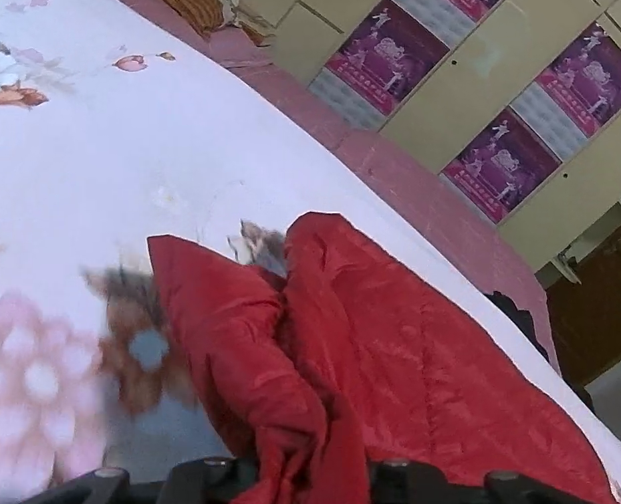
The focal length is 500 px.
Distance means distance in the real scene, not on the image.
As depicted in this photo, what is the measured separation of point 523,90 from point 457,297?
2.037m

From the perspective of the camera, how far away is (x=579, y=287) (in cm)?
292.1

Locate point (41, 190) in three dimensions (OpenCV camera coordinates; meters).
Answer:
(-0.141, -0.037, 0.241)

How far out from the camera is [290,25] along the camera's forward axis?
2.277m

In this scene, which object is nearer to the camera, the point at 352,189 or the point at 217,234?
the point at 217,234

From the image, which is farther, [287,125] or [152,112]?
[287,125]

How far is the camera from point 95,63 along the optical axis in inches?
14.51

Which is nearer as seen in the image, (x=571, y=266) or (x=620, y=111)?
(x=620, y=111)

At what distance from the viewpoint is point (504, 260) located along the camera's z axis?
6.057 ft

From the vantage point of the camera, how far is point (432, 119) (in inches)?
92.18

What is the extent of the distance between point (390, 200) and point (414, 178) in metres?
0.401

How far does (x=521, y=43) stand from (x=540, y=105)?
0.308m

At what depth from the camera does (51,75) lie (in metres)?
0.318

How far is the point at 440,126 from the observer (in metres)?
2.344

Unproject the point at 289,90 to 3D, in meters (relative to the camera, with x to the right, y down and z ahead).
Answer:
(-0.072, -0.581, 1.758)

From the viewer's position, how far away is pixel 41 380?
172mm

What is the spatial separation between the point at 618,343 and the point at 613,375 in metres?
0.319

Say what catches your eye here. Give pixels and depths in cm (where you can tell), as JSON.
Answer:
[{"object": "bed", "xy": [53, 169], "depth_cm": 25.8}, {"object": "red garment", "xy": [387, 349]}]
